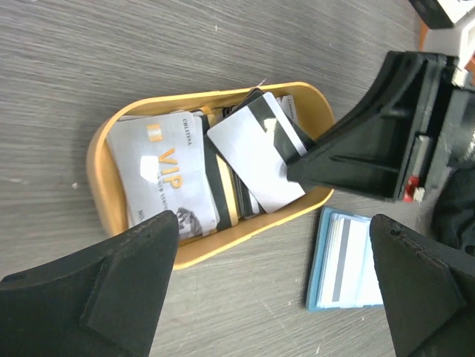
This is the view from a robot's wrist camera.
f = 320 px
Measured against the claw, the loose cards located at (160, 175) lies left.
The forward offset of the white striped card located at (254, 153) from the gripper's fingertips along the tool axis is 8.3 cm.
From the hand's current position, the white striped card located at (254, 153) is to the left.
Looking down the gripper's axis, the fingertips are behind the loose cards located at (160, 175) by 5.6 cm.
